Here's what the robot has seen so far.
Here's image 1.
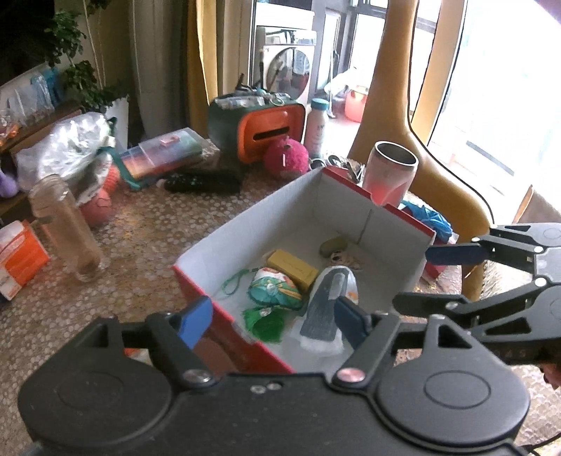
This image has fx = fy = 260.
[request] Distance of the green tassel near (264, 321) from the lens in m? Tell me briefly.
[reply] Around 0.327 m.
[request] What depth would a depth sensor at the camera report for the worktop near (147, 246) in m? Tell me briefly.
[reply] Estimated at 0.412 m.
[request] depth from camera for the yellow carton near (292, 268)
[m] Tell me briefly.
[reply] Depth: 0.361 m.
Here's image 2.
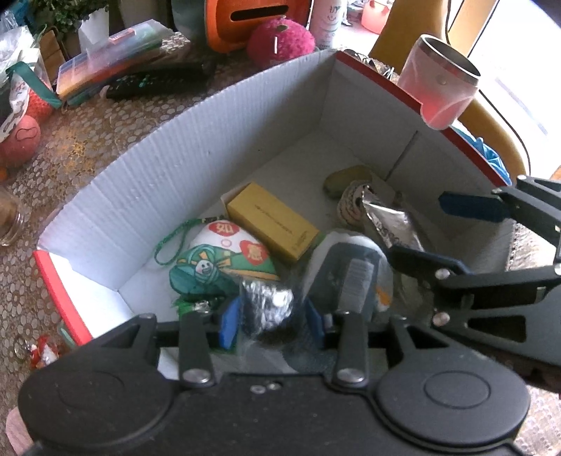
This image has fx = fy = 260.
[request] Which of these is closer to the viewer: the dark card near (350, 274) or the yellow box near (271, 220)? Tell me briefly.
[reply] The dark card, I think.
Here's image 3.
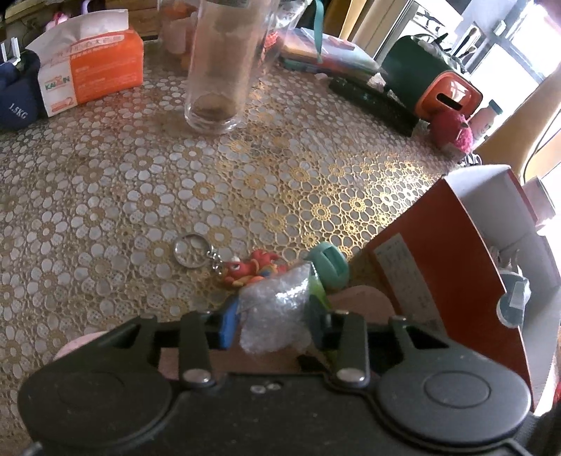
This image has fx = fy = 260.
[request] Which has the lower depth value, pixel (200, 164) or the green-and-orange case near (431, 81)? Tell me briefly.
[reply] Pixel (200, 164) is closest.
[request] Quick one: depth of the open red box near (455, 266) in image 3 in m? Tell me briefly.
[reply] The depth is 0.154 m.
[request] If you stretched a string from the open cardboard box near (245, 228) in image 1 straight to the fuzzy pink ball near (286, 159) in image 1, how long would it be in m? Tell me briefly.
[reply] They're about 0.237 m apart.
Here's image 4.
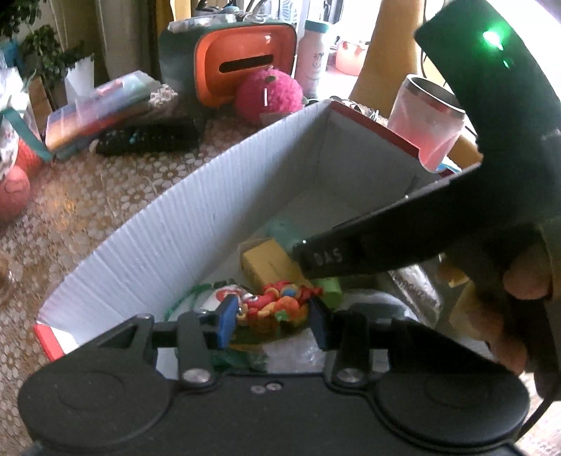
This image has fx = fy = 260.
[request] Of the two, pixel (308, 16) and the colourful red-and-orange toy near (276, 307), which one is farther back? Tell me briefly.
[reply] Pixel (308, 16).
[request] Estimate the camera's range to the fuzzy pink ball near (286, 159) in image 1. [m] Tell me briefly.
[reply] I'd say 0.512 m.
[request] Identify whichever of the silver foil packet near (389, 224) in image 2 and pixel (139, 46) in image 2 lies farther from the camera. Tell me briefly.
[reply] I think pixel (139, 46) in image 2.
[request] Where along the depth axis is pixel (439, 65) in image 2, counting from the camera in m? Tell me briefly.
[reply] It's roughly 0.183 m from the lens.
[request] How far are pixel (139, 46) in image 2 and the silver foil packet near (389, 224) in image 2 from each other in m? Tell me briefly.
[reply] Looks like 0.428 m.
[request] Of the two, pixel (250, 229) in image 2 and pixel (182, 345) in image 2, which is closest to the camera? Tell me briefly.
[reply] Pixel (182, 345) in image 2 is in front.
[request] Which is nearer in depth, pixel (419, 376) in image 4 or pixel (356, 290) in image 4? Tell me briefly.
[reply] Pixel (419, 376) in image 4.
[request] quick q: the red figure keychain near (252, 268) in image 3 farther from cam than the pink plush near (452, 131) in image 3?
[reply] no
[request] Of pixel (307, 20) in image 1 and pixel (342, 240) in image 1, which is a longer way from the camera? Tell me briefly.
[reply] Pixel (307, 20) in image 1, it's more distant.
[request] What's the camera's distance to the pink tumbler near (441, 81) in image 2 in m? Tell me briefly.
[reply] It's 0.188 m away.
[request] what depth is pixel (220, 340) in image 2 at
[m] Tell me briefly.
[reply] I'd say 0.095 m.
